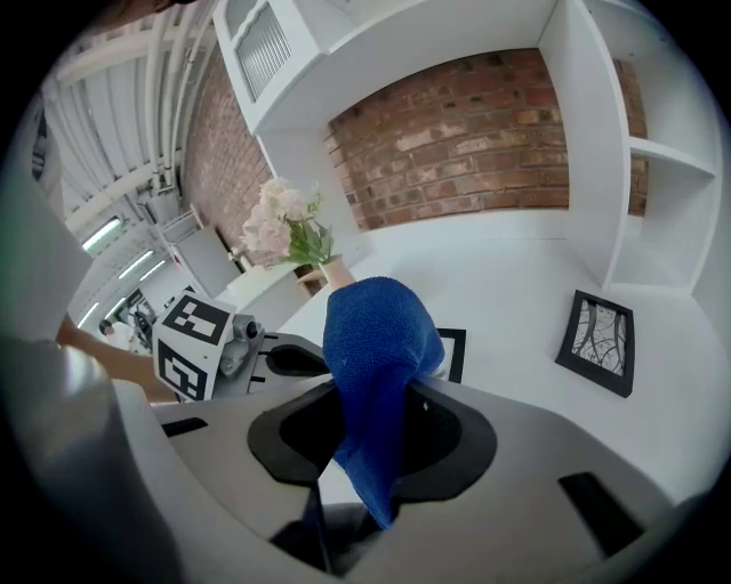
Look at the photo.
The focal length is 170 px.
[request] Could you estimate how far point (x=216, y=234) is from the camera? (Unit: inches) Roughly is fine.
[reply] 64 inches.
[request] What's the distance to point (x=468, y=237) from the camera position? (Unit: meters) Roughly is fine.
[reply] 0.47 meters.
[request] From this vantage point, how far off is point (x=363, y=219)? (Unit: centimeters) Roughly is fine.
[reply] 71 centimeters.
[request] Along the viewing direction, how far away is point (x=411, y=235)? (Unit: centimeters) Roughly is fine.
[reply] 57 centimeters.
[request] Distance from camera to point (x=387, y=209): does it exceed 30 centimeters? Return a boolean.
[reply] True
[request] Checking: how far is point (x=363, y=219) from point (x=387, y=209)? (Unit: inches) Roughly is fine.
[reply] 5 inches.
